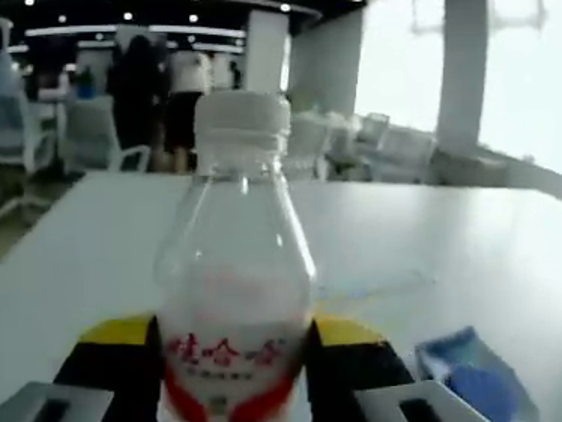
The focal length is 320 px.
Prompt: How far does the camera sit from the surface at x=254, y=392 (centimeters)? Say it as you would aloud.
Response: nine centimetres

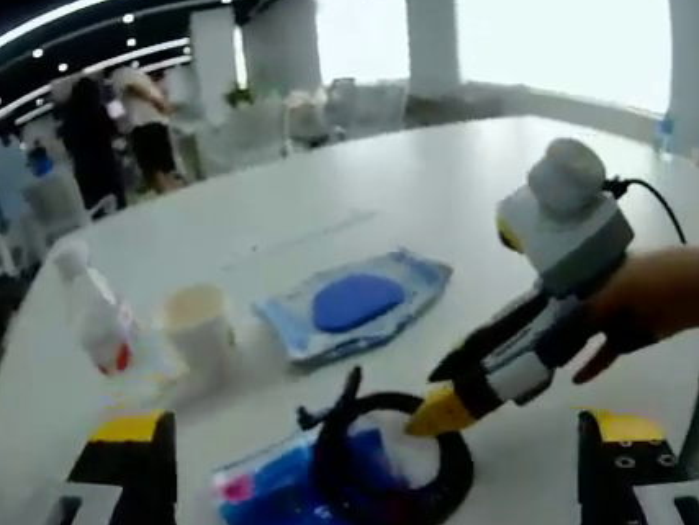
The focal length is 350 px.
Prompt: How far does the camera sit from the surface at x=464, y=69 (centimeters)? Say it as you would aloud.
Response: two hundred forty-two centimetres

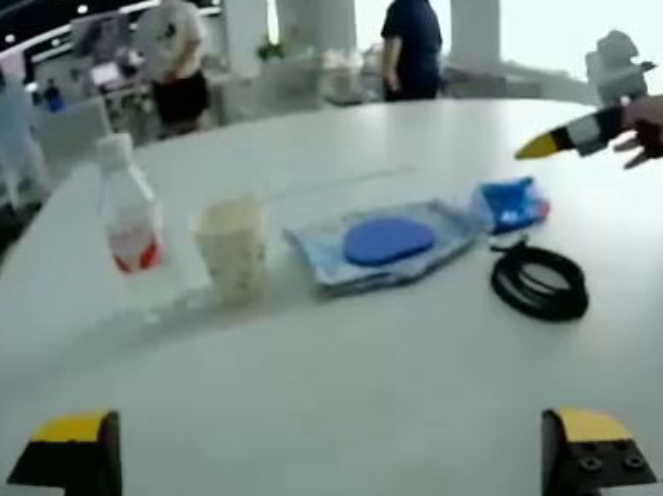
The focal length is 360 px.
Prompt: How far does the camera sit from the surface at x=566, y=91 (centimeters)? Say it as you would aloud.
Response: one hundred ninety-four centimetres

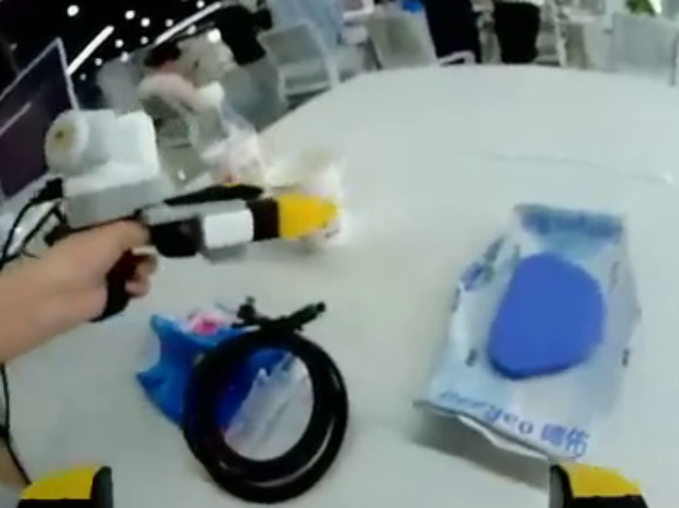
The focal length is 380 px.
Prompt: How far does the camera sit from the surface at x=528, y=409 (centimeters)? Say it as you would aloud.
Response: eighteen centimetres

